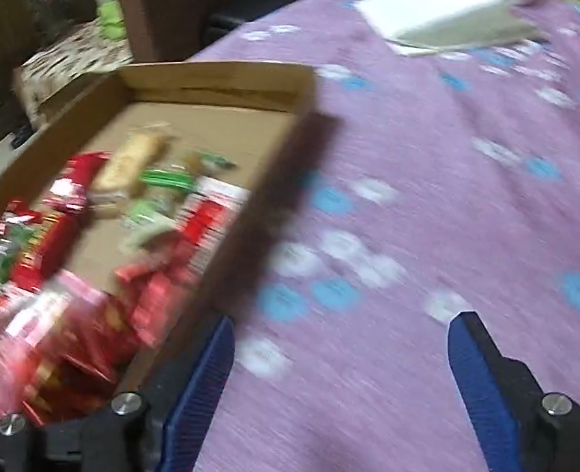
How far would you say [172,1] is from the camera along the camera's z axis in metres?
1.185

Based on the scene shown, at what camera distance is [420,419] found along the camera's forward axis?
5.92 inches

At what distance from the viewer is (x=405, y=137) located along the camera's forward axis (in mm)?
270

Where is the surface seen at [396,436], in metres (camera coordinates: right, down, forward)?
(0.040, 0.080, 0.148)

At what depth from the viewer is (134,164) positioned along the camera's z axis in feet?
0.900

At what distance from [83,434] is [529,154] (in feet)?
0.894

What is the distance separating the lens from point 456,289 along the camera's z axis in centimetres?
18.7

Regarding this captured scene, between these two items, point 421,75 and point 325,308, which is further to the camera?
point 421,75

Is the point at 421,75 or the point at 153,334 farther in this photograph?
the point at 421,75

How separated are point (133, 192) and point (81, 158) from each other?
6.4 centimetres

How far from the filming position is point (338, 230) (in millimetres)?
227

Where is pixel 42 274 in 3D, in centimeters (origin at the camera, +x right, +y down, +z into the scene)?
(-14.9, 2.5, 22.0)

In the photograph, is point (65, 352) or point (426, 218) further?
point (426, 218)

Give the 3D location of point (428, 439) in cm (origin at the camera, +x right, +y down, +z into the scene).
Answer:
(5.2, 8.0, 14.4)

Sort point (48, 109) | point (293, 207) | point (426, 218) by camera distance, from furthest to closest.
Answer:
point (48, 109)
point (293, 207)
point (426, 218)

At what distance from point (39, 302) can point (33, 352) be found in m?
0.029

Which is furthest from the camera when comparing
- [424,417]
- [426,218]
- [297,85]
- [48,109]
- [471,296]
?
[48,109]

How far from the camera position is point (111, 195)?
0.259 meters

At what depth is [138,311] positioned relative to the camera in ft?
0.561

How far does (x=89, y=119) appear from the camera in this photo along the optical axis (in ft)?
1.091

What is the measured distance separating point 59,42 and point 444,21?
274.1cm

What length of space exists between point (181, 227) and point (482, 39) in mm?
331

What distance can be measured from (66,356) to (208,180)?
0.448ft
